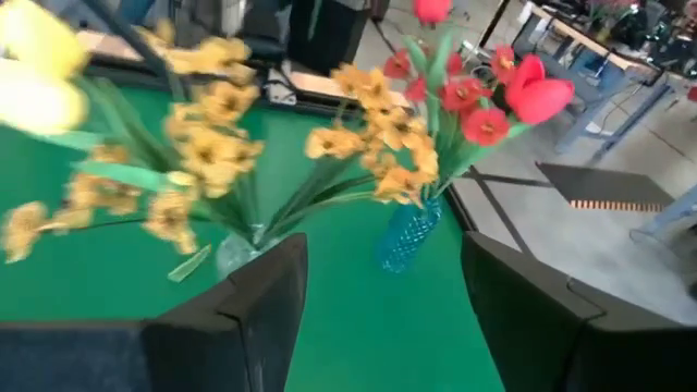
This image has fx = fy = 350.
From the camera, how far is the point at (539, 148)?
About 3.266 m
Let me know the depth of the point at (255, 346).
About 0.064 m
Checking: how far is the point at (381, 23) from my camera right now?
About 4.350 m
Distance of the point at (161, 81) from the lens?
About 0.664 m
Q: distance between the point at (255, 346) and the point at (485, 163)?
About 2.905 m
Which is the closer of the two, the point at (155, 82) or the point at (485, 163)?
The point at (155, 82)
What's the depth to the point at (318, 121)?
About 0.757 m
